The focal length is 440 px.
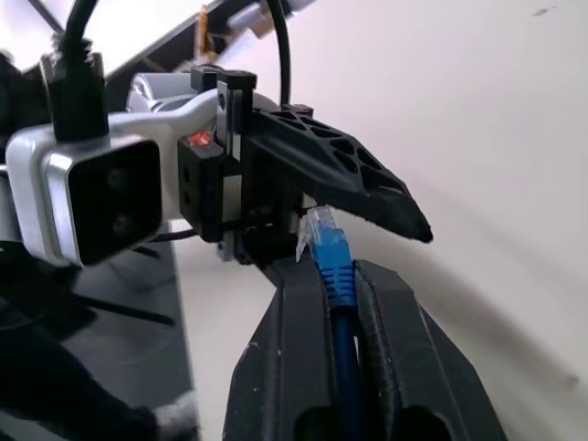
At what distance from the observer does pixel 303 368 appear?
61 mm

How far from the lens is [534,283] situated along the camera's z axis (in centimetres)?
19.5

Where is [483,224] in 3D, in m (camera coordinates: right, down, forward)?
(0.100, 0.002, 0.230)

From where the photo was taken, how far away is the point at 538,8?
0.342 m

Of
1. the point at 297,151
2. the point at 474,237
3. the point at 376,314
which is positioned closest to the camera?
the point at 376,314

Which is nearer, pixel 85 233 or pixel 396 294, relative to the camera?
pixel 396 294

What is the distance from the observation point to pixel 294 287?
7.7cm

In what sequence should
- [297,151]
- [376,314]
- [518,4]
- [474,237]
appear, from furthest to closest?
[518,4], [474,237], [297,151], [376,314]

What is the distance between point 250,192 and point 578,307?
144 mm

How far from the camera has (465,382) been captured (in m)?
0.062

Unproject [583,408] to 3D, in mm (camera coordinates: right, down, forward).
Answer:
(103, 67, 152)

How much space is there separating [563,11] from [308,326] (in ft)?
1.190

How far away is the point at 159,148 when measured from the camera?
0.616ft

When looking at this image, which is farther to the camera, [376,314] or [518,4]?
[518,4]

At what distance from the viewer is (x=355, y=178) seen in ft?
0.415

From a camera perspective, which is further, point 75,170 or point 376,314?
point 75,170

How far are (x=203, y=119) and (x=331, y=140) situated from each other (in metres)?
0.079

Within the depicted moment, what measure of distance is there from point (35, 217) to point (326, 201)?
0.109 metres

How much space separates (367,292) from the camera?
0.254ft

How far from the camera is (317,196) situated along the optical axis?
13.8 centimetres

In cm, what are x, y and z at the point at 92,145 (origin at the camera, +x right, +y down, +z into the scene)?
(-7.4, -2.8, 16.0)

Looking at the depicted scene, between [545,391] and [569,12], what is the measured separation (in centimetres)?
28.5
